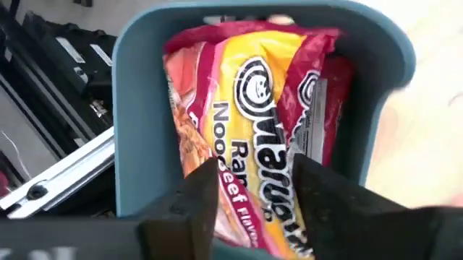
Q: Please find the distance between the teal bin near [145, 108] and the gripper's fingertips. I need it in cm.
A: 8.3 cm
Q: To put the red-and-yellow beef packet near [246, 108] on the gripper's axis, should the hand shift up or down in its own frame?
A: Up
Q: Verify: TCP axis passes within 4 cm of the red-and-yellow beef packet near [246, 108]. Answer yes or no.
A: Yes
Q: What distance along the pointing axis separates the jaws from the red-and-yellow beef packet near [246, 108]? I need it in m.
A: 0.010 m
